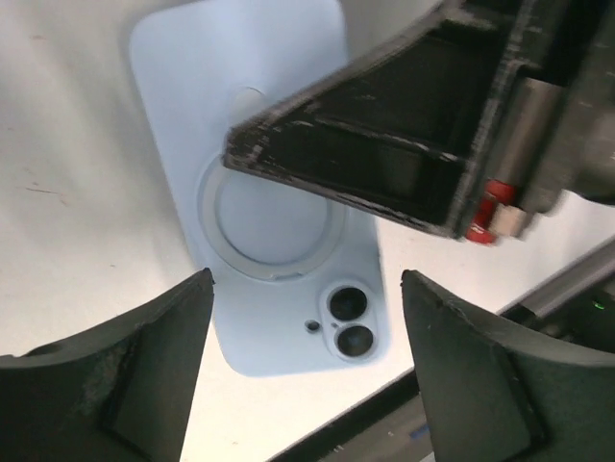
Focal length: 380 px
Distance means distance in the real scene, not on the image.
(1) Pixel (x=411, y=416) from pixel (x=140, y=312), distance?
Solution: 12.8 inches
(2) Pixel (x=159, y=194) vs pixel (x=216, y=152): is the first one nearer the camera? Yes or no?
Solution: no
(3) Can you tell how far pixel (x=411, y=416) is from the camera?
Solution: 13.8 inches
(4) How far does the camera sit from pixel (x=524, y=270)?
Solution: 12.8 inches
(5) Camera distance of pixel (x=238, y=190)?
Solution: 5.5 inches
